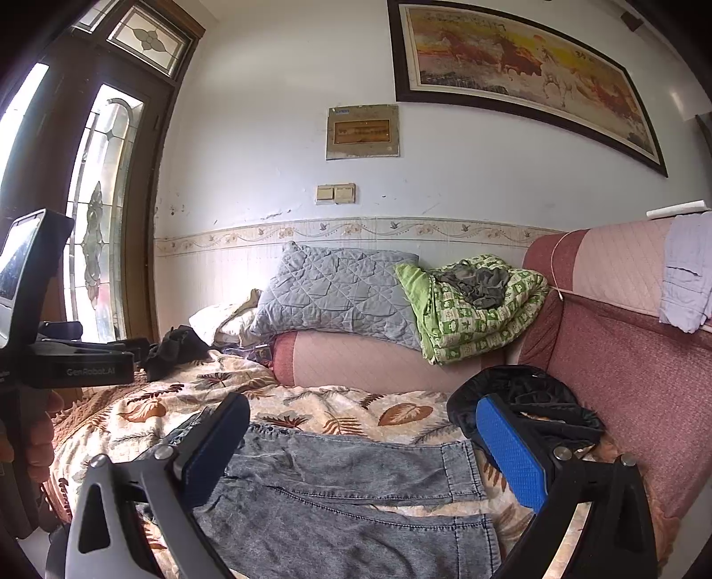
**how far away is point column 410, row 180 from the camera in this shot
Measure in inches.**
Point column 410, row 180 sits about 41.4 in away.

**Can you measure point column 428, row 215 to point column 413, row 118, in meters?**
About 0.481 m.

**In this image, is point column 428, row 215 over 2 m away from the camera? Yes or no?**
no

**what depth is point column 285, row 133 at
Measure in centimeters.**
Depth: 107.7 cm.

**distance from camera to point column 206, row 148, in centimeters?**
Its depth is about 113.4 cm.

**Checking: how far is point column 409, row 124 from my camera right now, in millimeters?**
The depth is 1002 mm.

